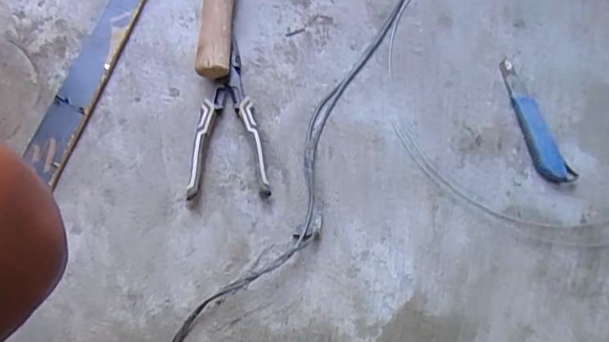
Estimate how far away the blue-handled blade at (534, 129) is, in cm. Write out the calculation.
Edge pixels: (500, 62), (571, 183)
Actual size ≈ 17.1 cm
Size in the image = sqrt((571 - 500)^2 + (183 - 62)^2) = 140 px
Focal length ≈ 490 px
Distance = focal length * actual size / size in the image = 490 * 17.1 / 140 = 59.9 cm
